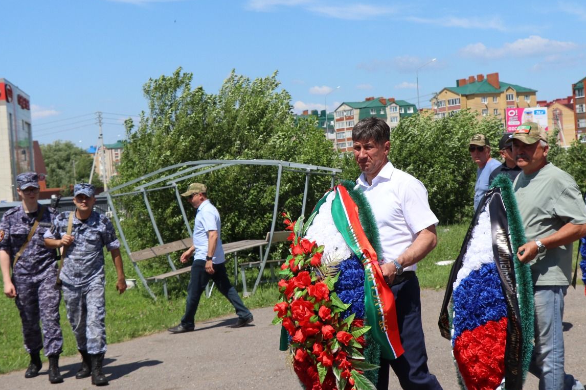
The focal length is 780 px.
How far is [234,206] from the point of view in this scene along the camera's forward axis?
1700 cm

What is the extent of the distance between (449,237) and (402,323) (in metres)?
14.5

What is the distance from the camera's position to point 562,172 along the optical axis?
4879mm

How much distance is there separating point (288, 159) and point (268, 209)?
4.25 feet

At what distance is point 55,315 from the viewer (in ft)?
26.8

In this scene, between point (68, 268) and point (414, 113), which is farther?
point (414, 113)

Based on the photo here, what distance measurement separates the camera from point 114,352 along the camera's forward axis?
9.43 m

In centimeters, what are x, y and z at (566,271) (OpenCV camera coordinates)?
(172, 48, 485)

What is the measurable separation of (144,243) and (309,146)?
4335mm

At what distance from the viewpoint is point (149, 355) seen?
900 centimetres

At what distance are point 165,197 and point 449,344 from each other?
10201mm

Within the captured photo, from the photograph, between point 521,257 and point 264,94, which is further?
point 264,94

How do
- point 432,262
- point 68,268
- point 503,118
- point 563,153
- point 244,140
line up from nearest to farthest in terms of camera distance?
point 68,268
point 432,262
point 244,140
point 563,153
point 503,118

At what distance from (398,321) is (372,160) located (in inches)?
37.0

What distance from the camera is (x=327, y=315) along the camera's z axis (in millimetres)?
4241

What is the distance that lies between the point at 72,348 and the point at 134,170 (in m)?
8.55

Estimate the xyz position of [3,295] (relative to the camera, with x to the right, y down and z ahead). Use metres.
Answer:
(-5.91, 2.06, 16.43)

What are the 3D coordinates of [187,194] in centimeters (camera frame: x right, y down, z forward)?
(-138, -1, 1041)

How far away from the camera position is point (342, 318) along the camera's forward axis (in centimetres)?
429

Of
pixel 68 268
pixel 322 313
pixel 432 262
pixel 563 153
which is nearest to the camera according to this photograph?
pixel 322 313

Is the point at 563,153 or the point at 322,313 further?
the point at 563,153

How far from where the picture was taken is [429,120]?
1079 inches

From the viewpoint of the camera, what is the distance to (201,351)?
8824mm
